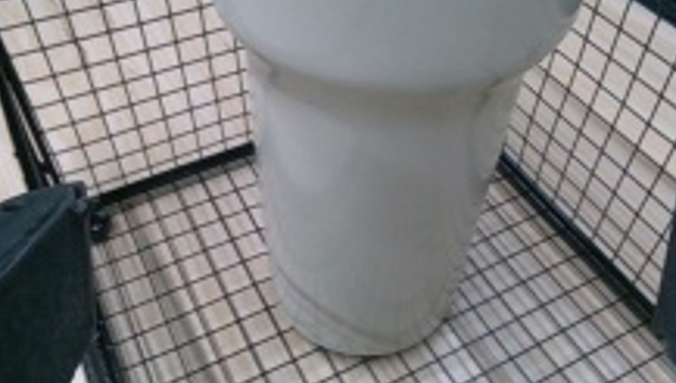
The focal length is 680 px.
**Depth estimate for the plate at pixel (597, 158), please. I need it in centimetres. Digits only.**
Not visible.

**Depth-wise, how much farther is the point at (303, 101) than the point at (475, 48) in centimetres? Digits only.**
2.3

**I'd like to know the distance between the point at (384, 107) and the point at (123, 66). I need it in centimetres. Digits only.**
27.2

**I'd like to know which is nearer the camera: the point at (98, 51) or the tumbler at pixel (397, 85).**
tumbler at pixel (397, 85)

